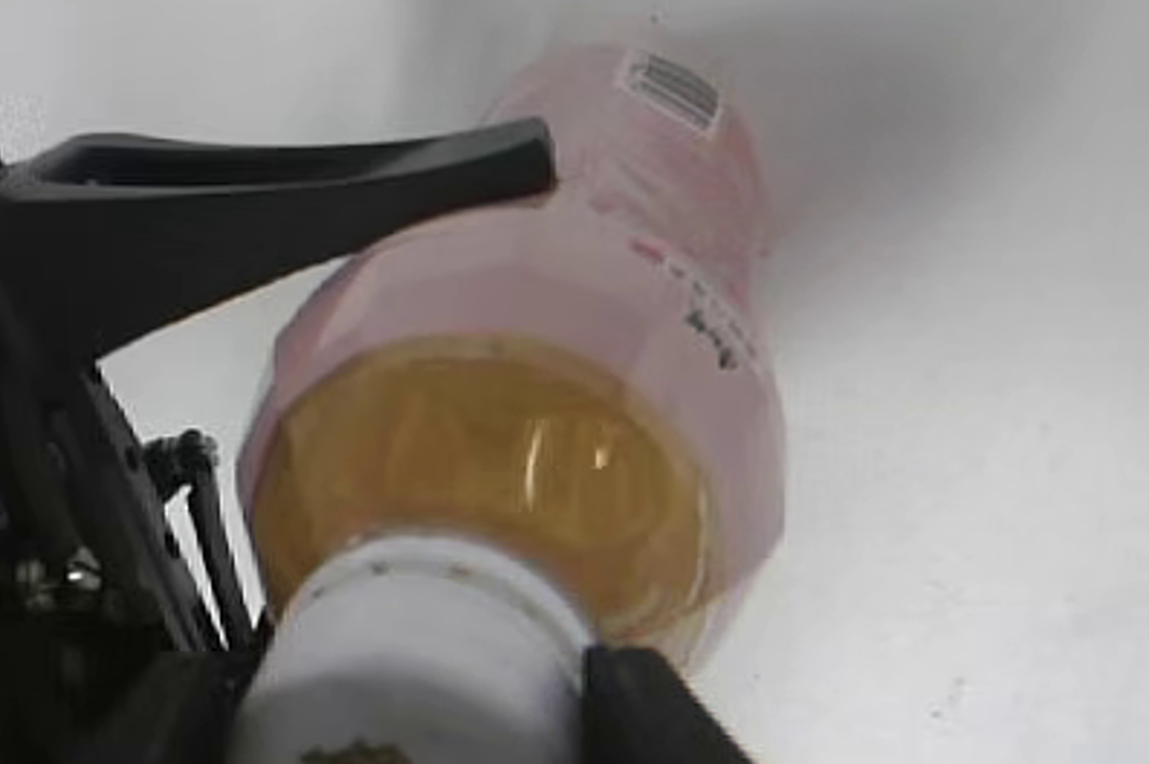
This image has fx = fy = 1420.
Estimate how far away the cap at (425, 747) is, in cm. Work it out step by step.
Physical size: about 2.7 cm
Edges: (232, 732), (576, 759)
Apparent size = sqrt((576 - 232)^2 + (759 - 732)^2) = 345 px
Distance = focal length * physical size / apparent size = 1420 * 2.7 / 345 = 11.1 cm
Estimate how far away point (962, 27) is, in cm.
27.7
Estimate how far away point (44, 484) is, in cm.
19.1
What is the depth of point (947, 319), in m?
0.288
